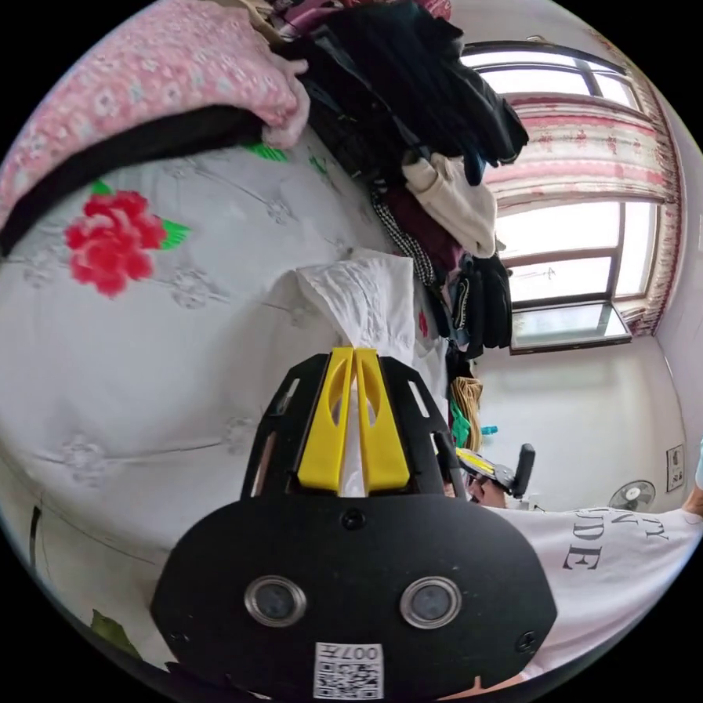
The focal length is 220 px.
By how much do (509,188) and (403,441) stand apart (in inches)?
67.84

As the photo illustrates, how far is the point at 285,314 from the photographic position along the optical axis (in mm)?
220

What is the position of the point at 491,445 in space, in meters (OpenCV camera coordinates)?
(1.354, 0.921, 1.769)

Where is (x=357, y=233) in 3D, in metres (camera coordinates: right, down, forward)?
(0.010, -0.213, 0.368)

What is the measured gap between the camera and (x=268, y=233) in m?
0.207

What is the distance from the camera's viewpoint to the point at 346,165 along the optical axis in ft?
1.107

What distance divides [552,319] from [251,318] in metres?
2.518

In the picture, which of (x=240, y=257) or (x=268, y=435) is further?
(x=240, y=257)

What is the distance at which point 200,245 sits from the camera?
0.481 ft

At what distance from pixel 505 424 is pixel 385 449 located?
2338 millimetres

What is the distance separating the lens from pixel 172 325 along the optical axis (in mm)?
129

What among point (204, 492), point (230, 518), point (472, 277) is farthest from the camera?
point (472, 277)

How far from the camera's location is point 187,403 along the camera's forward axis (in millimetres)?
132

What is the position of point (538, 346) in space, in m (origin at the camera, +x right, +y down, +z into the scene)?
(1.701, -0.037, 1.567)

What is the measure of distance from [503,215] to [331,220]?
1509 mm

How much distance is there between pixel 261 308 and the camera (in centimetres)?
19.6

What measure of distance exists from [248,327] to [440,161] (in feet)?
1.622

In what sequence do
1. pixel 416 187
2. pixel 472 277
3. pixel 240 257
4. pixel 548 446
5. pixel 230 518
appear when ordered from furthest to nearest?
pixel 548 446
pixel 472 277
pixel 416 187
pixel 240 257
pixel 230 518

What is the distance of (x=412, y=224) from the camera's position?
440 mm

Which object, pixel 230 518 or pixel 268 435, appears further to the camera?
pixel 268 435

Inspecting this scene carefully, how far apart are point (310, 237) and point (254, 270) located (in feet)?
0.352

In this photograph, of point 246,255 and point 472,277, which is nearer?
point 246,255

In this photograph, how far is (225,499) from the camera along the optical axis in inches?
5.43
